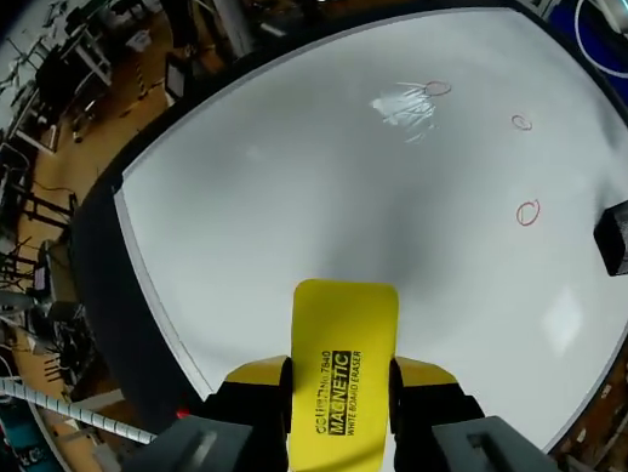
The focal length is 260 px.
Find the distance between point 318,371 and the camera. That's 93 millimeters.
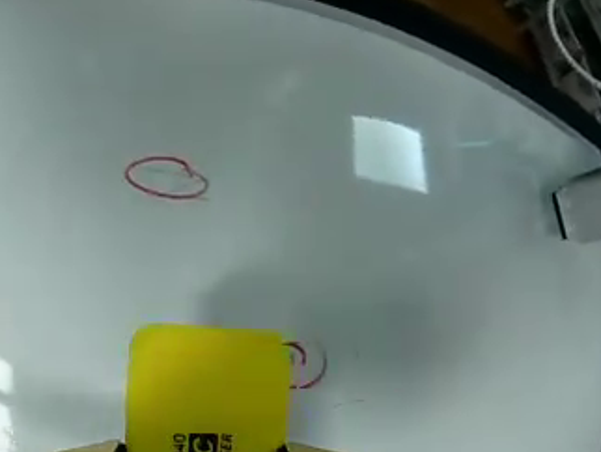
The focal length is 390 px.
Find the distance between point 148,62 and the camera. That's 198 millimeters.
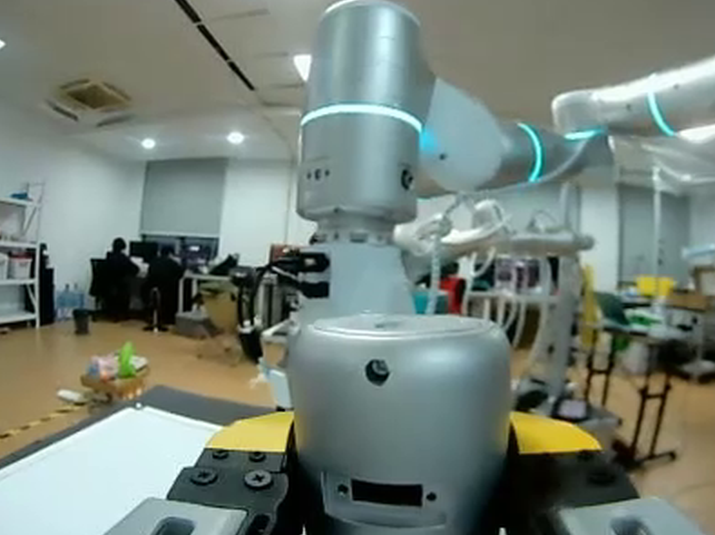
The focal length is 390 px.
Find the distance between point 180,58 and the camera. That's 2669 millimeters.
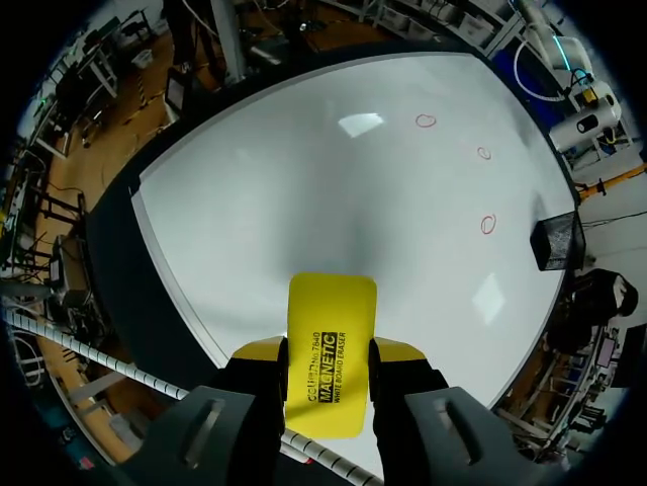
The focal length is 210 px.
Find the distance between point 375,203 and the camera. That's 209 millimeters.
